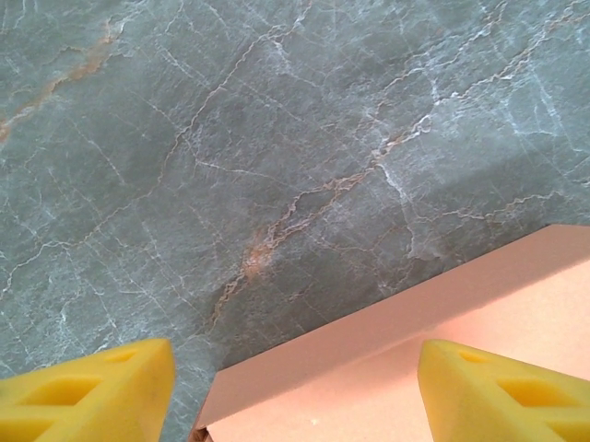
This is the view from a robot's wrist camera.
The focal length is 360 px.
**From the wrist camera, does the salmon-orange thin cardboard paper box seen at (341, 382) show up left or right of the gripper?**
right

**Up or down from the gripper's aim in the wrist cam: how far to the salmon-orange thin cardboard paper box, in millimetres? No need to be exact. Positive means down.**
17

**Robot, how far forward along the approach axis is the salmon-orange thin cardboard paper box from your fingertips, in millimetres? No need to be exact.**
6

